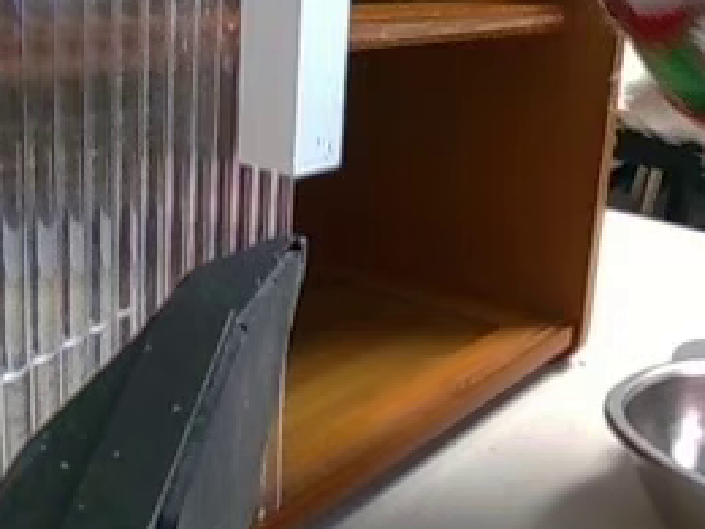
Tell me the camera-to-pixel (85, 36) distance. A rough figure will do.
About 25 centimeters
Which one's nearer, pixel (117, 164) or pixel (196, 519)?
Pixel (196, 519)
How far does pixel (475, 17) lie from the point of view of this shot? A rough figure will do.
About 40 centimeters
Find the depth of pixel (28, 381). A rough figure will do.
About 26 centimeters
